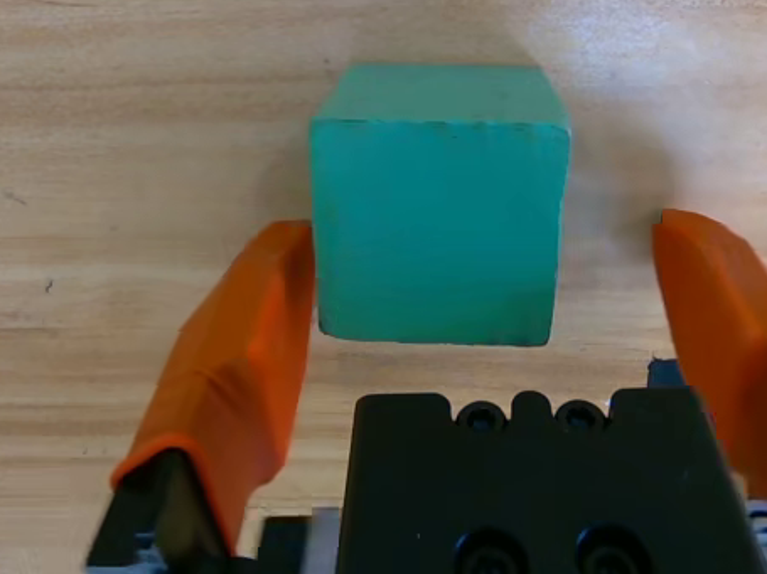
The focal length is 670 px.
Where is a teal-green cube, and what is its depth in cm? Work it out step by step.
Position in the image: (440, 162)
Opposite edges: (315, 202), (562, 206)
Size in pixels = sqrt((562 - 315)**2 + (206 - 202)**2) = 247 px
Physical size ~ 3.9 cm
Depth = focal length * physical size / size in pixels = 670 * 3.9 / 247 = 10.6 cm
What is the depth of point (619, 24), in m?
0.133
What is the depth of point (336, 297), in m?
0.112
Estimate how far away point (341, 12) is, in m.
0.133
